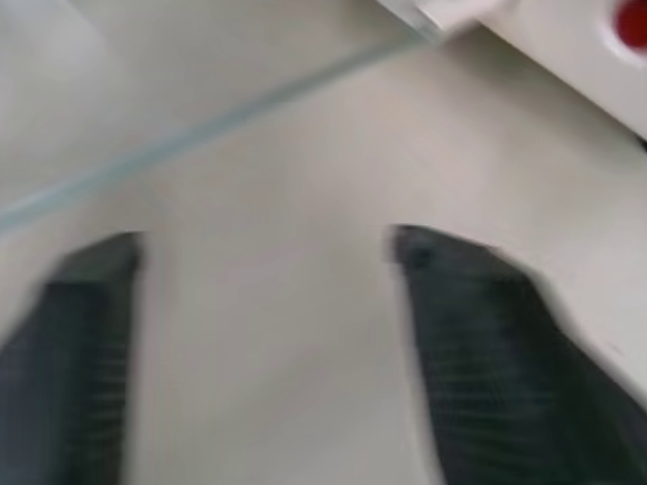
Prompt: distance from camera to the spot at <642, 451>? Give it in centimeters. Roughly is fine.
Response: 7 cm

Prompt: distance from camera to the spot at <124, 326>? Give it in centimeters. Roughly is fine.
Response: 8 cm

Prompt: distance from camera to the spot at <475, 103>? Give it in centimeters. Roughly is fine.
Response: 19 cm

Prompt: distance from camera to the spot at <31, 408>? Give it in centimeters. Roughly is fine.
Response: 6 cm

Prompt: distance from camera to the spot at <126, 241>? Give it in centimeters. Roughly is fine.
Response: 9 cm

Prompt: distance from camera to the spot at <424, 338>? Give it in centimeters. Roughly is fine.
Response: 9 cm

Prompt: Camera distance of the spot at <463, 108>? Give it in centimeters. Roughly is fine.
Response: 19 cm

